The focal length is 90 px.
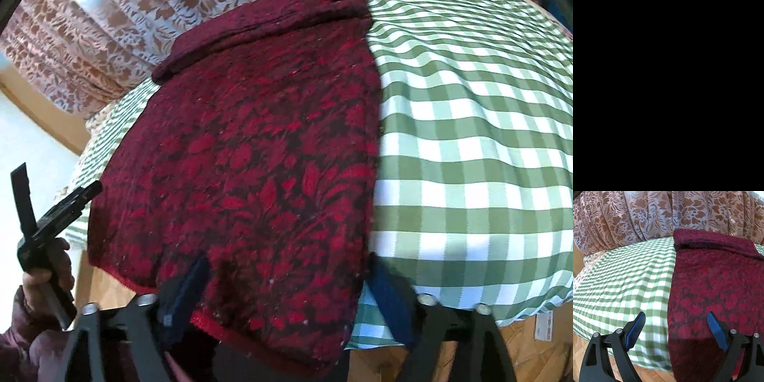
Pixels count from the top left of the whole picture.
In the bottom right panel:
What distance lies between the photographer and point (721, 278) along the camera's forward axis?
0.169m

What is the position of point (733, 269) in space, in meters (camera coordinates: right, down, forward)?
(0.161, -0.045, 0.183)

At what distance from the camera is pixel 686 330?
11.6 cm

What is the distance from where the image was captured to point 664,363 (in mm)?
117

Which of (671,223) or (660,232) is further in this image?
(660,232)

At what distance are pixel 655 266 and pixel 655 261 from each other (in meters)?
0.027

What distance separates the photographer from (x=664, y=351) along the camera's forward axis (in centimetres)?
12.1

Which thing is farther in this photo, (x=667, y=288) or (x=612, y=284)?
(x=612, y=284)

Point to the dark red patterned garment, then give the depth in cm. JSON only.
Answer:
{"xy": [727, 286], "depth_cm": 15.0}

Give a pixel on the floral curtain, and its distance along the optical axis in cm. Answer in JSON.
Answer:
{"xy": [646, 216], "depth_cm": 39.0}

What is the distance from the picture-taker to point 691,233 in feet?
1.085

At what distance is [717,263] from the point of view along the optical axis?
21.0 centimetres

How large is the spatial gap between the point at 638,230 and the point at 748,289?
61.3 cm

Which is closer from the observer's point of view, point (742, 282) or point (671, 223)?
point (742, 282)

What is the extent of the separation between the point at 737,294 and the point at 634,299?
20.5 cm

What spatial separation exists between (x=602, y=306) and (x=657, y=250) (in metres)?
0.290

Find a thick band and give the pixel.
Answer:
(712,242)

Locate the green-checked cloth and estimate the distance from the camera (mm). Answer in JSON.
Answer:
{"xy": [617, 285], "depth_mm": 255}

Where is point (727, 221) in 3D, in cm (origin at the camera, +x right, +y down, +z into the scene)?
(34.6, -40.5, 35.2)

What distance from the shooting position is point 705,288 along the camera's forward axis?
15.7 centimetres

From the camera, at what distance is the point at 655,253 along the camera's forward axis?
339 mm
